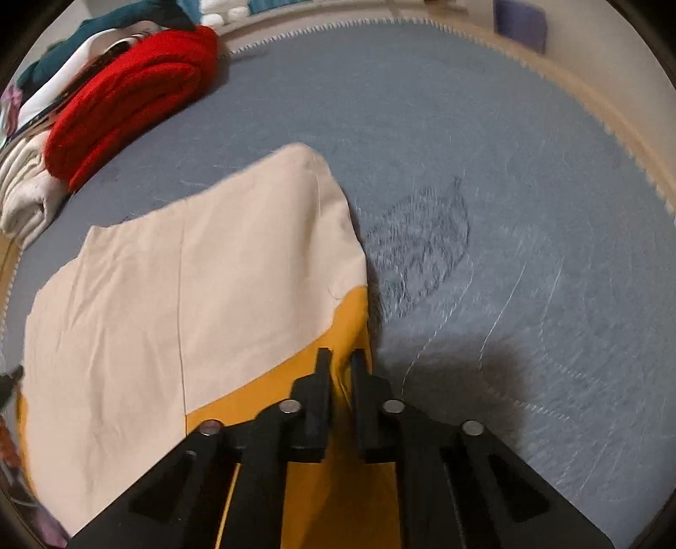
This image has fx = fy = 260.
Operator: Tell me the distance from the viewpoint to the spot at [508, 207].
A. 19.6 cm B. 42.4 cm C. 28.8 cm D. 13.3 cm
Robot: A
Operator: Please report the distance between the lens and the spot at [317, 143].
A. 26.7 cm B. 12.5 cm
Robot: A
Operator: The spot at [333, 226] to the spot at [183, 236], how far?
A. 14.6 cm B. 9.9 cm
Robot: A
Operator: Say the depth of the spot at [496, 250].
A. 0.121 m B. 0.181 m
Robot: B
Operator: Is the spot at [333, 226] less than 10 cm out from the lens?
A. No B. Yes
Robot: A
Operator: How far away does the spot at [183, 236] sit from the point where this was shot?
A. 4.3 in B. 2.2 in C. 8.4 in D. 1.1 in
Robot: C
